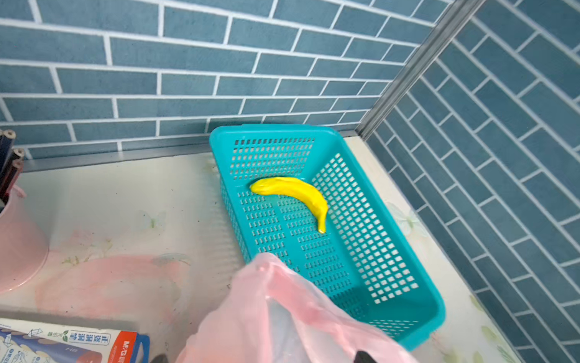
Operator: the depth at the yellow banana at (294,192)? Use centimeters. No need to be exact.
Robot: ~50 cm
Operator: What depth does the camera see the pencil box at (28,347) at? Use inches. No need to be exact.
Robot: ~9 in
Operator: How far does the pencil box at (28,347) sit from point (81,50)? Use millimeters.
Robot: ~319 mm
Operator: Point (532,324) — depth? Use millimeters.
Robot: ~575 mm
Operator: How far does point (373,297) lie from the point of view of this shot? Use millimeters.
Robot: ~449 mm
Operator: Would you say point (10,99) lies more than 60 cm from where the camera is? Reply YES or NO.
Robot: NO
